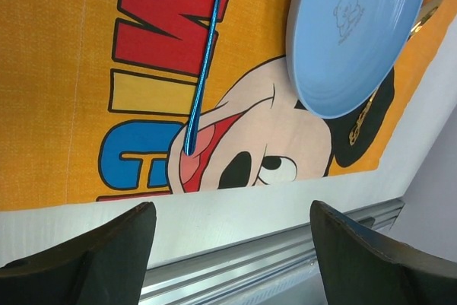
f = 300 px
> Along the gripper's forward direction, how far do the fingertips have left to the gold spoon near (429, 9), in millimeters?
around 300 mm
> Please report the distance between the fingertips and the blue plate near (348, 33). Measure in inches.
around 10.0 in
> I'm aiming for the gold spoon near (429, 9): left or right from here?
right
